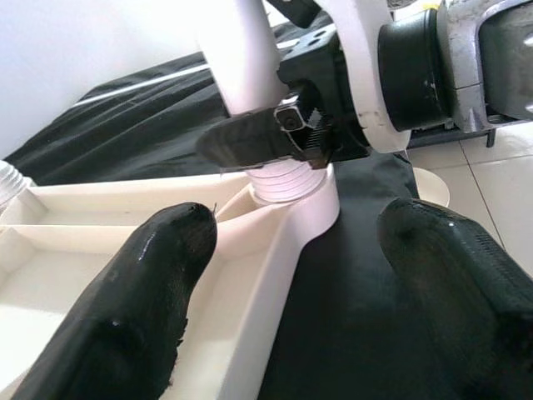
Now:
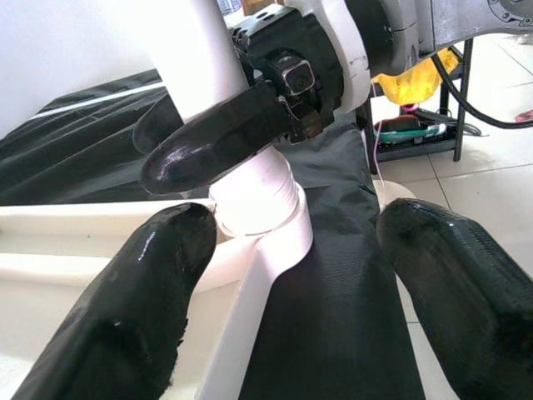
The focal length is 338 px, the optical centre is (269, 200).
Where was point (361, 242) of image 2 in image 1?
hidden
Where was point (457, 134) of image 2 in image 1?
hidden
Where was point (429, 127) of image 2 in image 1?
hidden
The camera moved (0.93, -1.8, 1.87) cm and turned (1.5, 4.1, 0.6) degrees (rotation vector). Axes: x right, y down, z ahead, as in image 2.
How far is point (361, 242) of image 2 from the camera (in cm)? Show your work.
In image 1: hidden, so can't triangulate
Depth ≈ 21.2 cm
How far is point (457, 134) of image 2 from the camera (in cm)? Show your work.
In image 1: hidden, so can't triangulate
Depth ≈ 94.2 cm
